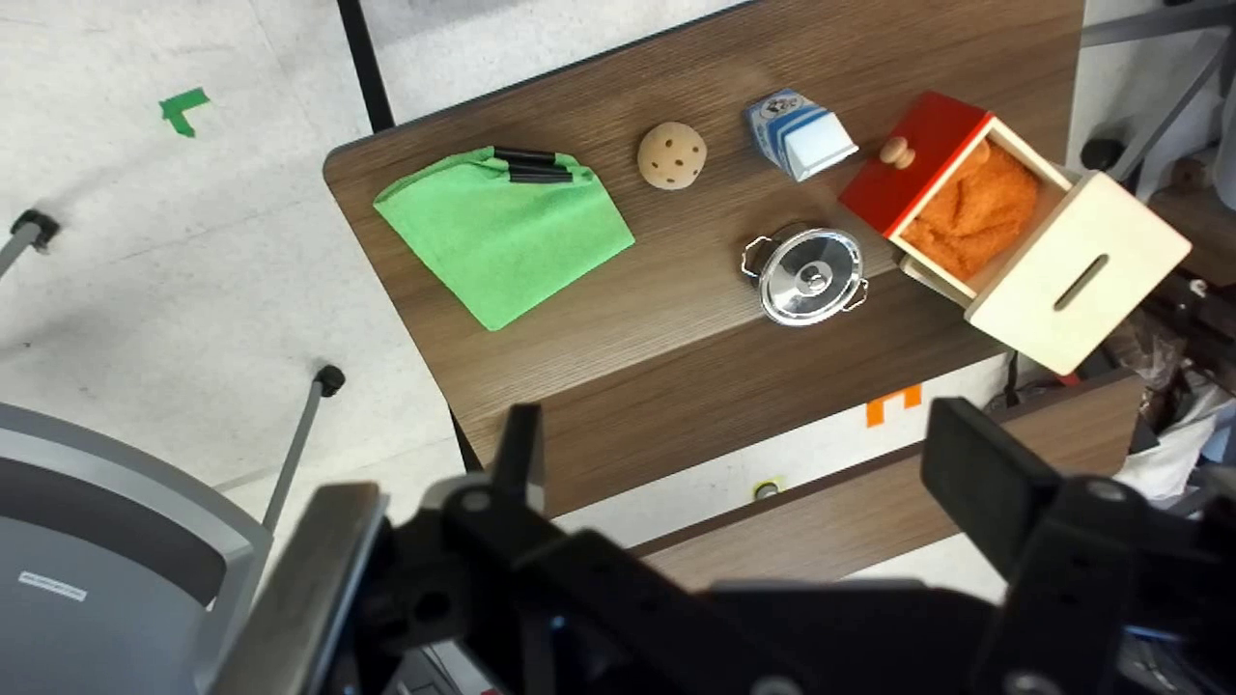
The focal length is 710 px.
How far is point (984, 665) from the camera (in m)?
0.07
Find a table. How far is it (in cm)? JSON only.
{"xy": [686, 261], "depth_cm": 62.9}
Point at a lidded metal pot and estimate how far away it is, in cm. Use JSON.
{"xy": [810, 278], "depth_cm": 62.5}
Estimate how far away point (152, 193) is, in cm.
116.2
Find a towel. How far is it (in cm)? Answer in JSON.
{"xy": [502, 232], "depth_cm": 57.4}
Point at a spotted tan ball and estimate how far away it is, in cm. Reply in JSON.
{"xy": [672, 155], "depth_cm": 50.9}
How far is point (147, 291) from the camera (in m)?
1.25
